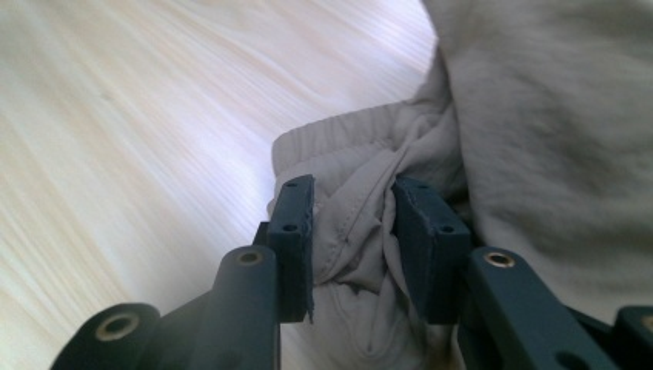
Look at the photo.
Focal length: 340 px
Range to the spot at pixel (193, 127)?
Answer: About 16.6 cm.
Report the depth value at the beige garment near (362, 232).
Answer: About 9.8 cm.
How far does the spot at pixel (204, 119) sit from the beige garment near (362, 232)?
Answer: About 11.1 cm.
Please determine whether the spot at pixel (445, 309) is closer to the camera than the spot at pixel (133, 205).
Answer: Yes.
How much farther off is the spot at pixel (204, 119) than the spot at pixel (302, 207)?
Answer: About 8.7 cm.
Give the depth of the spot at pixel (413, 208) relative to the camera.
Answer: About 8.5 cm.
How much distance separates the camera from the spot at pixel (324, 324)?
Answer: About 10.1 cm.
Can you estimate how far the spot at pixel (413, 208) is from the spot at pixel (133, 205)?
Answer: About 12.0 cm.
